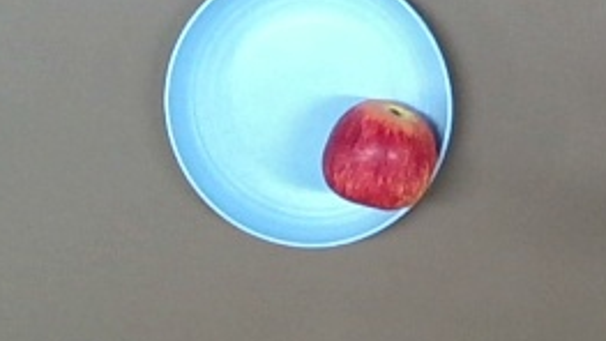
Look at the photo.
Sliding the blue plate located at (291, 42) over to the apple would move it in the image in this vertical direction: down.
Compared with the blue plate located at (291, 42), the apple sits to the right in the photo.
